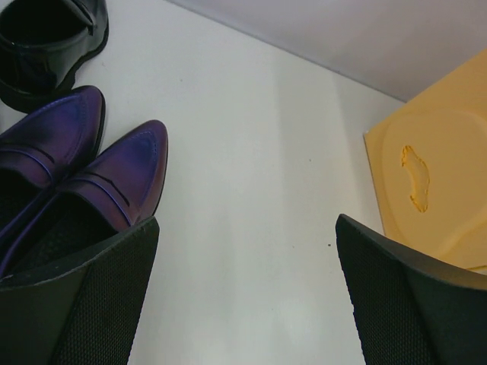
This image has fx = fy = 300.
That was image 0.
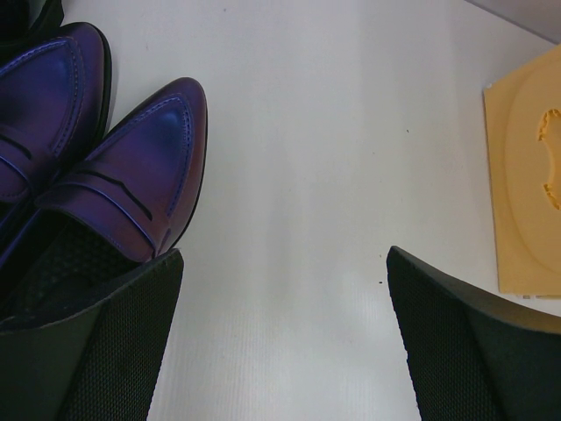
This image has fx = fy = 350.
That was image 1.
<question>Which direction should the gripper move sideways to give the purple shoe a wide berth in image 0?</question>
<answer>right</answer>
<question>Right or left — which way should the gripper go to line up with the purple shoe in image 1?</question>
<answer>left</answer>
